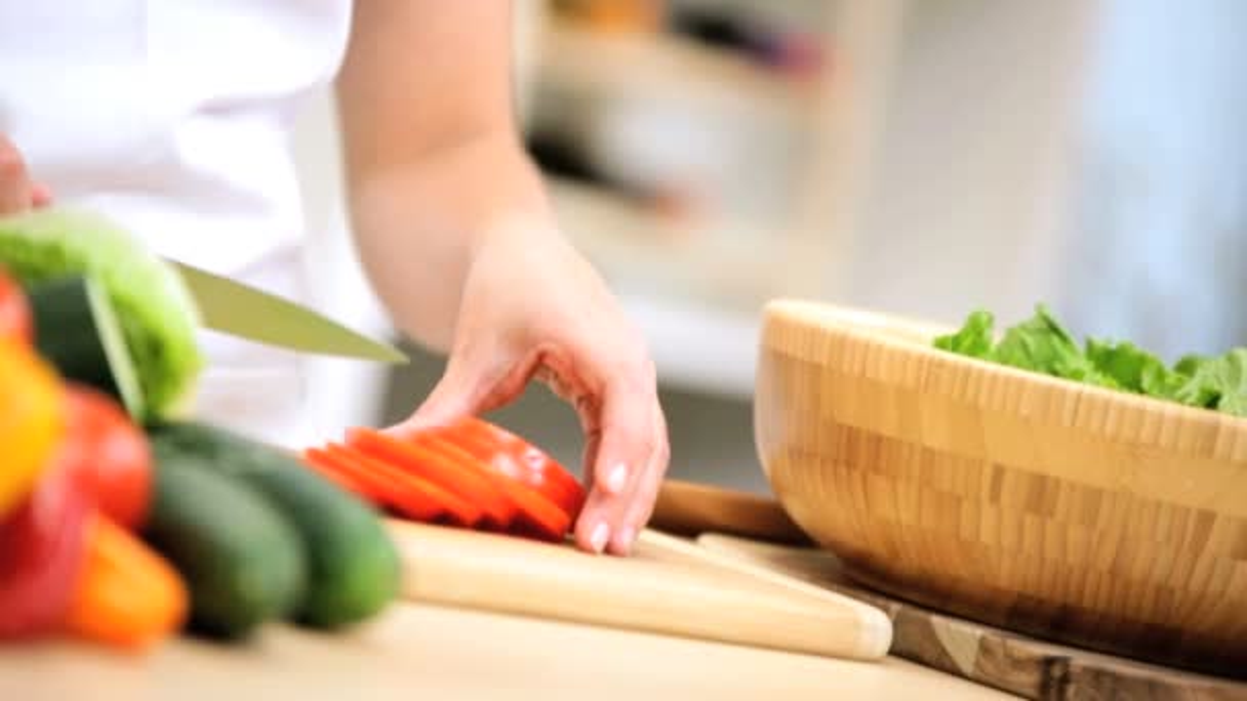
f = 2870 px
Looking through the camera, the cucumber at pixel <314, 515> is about 102.7 cm away.
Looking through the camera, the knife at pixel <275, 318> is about 126.6 cm away.
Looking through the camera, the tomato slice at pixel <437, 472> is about 132.6 cm away.
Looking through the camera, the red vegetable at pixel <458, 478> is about 132.6 cm away.
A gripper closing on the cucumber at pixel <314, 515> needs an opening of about 5.0 cm.
